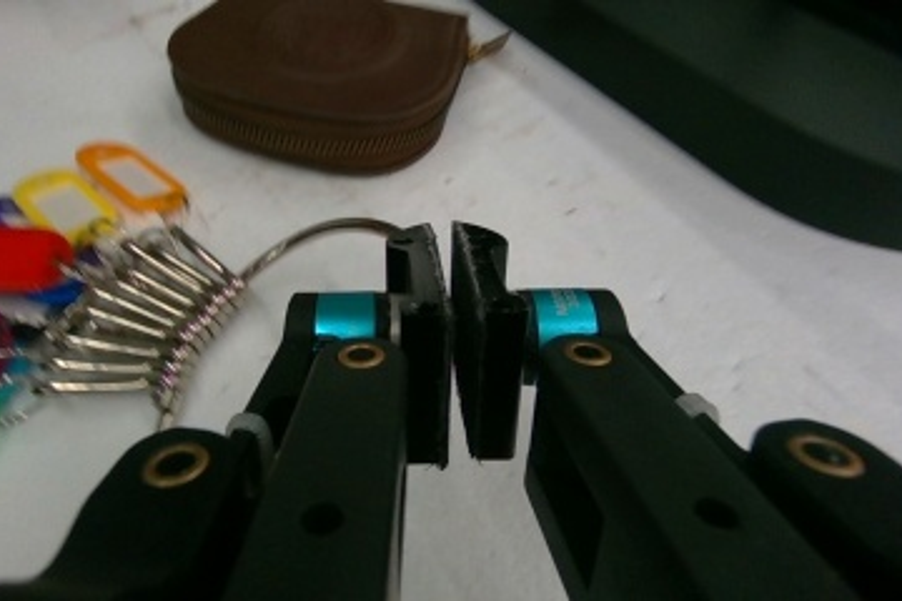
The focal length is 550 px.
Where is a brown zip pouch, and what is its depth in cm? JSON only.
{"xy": [314, 81], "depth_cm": 18.7}
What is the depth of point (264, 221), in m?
0.186
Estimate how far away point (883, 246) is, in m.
0.179
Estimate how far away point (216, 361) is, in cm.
15.5
